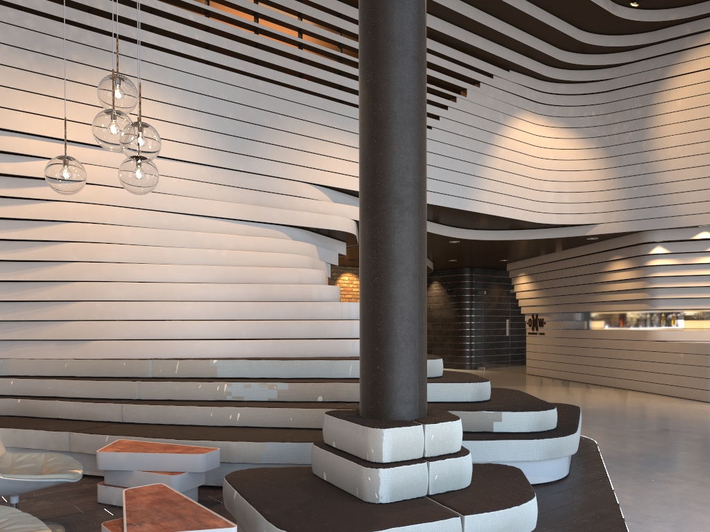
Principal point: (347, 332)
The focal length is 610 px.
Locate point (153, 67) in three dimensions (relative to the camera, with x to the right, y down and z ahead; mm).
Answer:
(-1902, -2592, 5984)

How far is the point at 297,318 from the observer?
19.4 ft

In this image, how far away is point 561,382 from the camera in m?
12.5

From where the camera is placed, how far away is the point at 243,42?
22.1ft

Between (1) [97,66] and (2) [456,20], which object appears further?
(2) [456,20]

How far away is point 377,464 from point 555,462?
2.25 m

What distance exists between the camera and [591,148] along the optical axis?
10.2 m

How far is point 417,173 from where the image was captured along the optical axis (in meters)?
3.26

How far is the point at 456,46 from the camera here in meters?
8.84

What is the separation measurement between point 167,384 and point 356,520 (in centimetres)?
309

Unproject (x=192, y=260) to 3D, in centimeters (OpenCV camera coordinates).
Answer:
(-154, -71, 605)

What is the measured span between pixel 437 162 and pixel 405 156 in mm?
5624

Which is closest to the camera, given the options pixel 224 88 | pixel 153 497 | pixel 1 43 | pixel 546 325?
pixel 153 497

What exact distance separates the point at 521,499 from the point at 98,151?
191 inches

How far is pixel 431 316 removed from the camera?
1695 centimetres

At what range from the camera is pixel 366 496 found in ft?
9.70

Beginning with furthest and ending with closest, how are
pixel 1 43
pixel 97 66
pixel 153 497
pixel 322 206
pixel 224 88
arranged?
1. pixel 322 206
2. pixel 224 88
3. pixel 97 66
4. pixel 1 43
5. pixel 153 497

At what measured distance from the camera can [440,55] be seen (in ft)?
28.6

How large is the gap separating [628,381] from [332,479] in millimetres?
9406

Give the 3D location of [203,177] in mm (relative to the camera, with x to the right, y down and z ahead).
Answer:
(-1499, -1604, 6346)

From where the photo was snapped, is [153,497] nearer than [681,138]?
Yes

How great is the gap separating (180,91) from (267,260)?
1.89 m

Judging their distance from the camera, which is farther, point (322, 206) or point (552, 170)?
point (552, 170)
